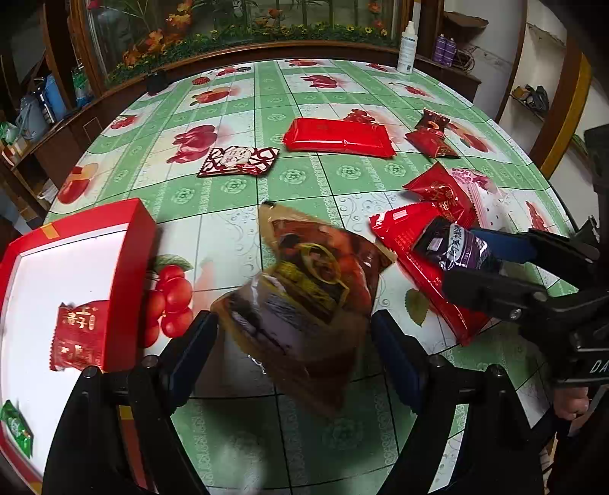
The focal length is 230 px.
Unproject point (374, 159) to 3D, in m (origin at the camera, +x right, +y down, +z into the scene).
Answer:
(0.081, -0.090, 0.214)

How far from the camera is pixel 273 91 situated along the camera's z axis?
328 mm

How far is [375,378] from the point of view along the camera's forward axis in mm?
111

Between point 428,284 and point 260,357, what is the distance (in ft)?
0.35

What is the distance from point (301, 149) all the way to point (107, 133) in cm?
39.3

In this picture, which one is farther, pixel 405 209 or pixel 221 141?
pixel 221 141

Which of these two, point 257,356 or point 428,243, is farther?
point 428,243

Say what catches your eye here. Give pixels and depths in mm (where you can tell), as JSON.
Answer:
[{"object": "long red pack", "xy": [339, 137], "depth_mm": 211}, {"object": "green fruit-print table", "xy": [228, 236], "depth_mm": 166}, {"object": "brown snack bag", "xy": [308, 301]}, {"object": "white bottle", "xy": [405, 48]}, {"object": "red box", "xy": [129, 259], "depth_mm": 119}, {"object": "patterned dark red packet", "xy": [240, 162], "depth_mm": 194}]

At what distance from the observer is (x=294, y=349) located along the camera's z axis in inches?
3.85

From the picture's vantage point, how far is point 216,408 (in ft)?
0.34

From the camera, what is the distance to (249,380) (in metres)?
0.11

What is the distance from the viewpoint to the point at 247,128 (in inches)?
10.05

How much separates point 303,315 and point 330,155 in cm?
17.1

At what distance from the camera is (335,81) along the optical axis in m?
0.36

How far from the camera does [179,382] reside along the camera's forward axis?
0.223ft

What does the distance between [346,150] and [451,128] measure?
22.7 centimetres

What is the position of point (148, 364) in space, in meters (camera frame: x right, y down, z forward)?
(-0.054, 0.043, 0.068)

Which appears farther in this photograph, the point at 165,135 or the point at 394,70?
the point at 394,70
